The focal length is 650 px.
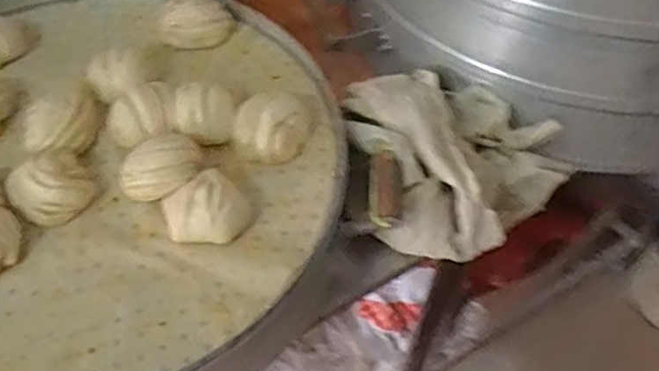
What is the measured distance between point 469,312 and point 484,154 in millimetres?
474

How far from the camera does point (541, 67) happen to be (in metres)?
0.824

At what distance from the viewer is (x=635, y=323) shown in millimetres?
1467

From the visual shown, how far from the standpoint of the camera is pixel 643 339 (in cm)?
145.9

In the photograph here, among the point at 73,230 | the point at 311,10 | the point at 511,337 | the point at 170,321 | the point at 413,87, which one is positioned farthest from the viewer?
the point at 511,337

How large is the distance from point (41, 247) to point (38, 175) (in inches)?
3.35

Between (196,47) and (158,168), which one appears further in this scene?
(196,47)

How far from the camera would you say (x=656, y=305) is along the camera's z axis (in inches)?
57.78

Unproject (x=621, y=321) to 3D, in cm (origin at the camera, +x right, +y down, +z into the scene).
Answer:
(61.5, 29.3, 147.3)

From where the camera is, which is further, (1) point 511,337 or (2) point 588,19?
(1) point 511,337

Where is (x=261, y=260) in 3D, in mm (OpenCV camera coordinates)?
(-77, 84, 719)

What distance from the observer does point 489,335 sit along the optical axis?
1.464m

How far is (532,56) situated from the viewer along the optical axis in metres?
0.829

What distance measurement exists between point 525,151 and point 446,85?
0.130 metres

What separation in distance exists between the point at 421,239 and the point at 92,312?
389 millimetres

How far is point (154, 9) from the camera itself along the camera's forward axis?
955 millimetres

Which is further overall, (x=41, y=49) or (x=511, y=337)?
(x=511, y=337)

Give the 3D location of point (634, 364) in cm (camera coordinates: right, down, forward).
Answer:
(62.6, 37.4, 143.7)

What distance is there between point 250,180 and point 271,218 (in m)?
0.060

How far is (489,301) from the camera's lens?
128.6 cm

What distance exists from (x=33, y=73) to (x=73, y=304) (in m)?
0.409

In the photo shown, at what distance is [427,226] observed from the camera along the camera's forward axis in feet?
2.592

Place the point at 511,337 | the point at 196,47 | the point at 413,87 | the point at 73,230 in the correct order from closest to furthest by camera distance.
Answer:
1. the point at 73,230
2. the point at 413,87
3. the point at 196,47
4. the point at 511,337
